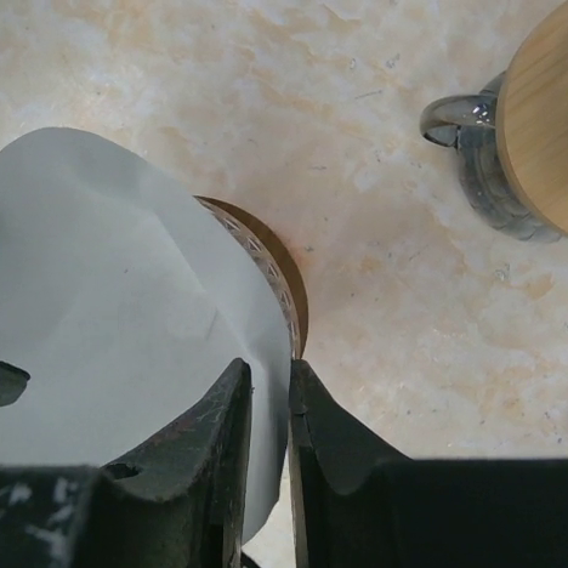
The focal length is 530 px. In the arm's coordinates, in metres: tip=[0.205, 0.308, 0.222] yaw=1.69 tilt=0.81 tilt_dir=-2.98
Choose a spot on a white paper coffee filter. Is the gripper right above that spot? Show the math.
White paper coffee filter: pixel (111, 291)
Spot straight below the gripper: (289, 306)
Gap right in the picture ≈ -0.049 m
Gap up in the picture ≈ 0.020 m
Picture right, in the arm's axes = (cos(yaw), sin(yaw)) = (cos(1.69), sin(1.69)) = (-0.119, 0.993)
Picture up, in the arm's axes = (-sin(yaw), cos(yaw)) = (-0.993, -0.119)
Move = gap right × picture right + gap up × picture up = -0.049 × (-0.119, 0.993) + 0.020 × (-0.993, -0.119) = (-0.014, -0.051) m
Target = tip + move = (0.205, 0.308) + (-0.014, -0.051) = (0.191, 0.257) m
Length of the move = √((-0.014)² + (-0.051)²) = 0.053 m
Lined up (within 0.02 m)? 0.053 ≥ 0.02, so no
